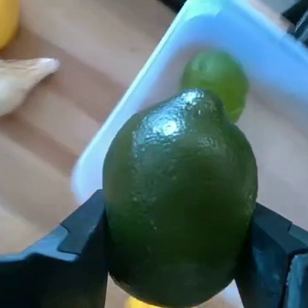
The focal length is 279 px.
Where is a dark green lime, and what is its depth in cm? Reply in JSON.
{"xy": [179, 192], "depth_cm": 7.7}
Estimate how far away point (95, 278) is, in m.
0.068
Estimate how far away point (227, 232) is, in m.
0.079
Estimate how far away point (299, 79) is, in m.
0.166
